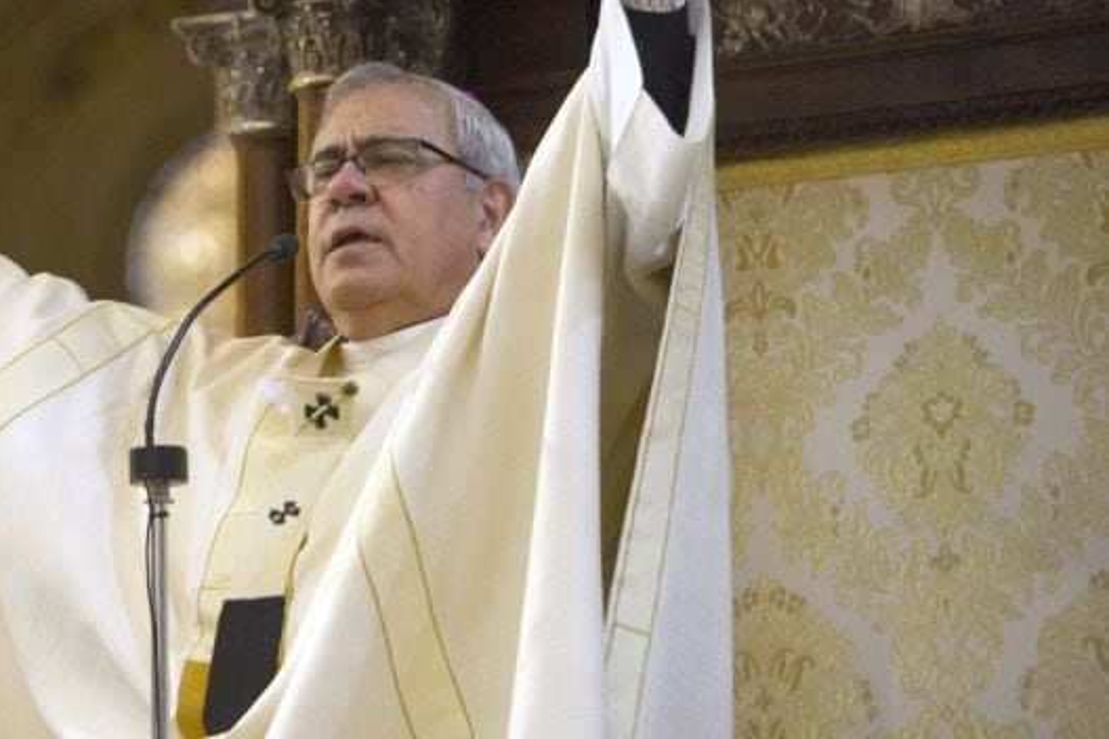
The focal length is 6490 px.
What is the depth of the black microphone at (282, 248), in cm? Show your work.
Opposite edges: (282, 233), (160, 484)
True span parallel to the image plane ≈ 33.0 cm
Span in pixels = √((282 - 160)² + (484 - 233)²) = 279 px
Depth = focal length · true span / span in pixels = 6490 · 33.0 / 279 = 767.6 cm
